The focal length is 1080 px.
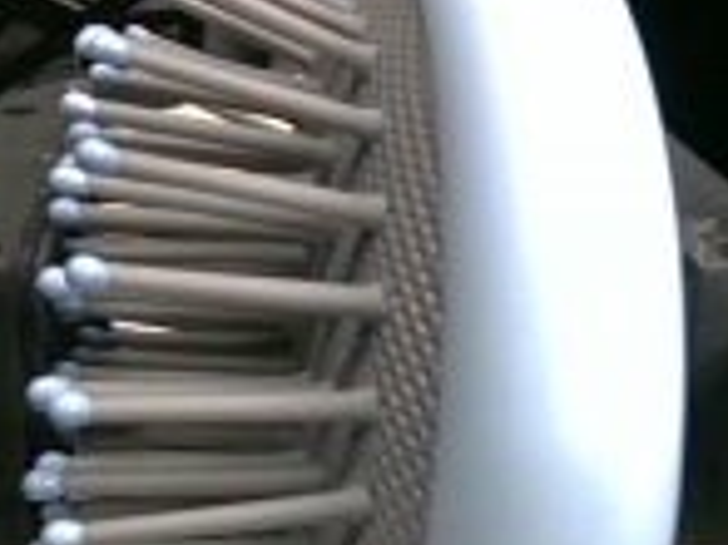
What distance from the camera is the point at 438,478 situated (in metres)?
0.073

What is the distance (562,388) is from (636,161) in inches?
0.68

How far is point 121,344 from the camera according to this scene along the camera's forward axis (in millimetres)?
89

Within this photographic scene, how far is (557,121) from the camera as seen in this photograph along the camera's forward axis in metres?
0.075

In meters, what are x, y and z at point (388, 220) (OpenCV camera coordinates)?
(0.002, -0.004, 0.088)

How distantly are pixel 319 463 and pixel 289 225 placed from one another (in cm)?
2.0

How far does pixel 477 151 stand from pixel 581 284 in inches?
0.46

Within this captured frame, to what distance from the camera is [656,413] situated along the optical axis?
0.233 ft

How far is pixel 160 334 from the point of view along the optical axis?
91mm

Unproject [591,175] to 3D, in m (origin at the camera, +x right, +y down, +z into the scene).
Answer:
(0.015, -0.007, 0.074)

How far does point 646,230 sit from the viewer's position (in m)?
0.074

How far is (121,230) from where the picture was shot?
90 millimetres

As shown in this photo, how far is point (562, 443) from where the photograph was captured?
2.73 inches

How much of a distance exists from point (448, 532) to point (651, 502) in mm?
13

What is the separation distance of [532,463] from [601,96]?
1.02 inches

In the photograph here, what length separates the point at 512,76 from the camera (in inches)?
3.02

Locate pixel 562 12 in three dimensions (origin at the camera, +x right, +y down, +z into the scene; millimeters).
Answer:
(14, -19, 79)
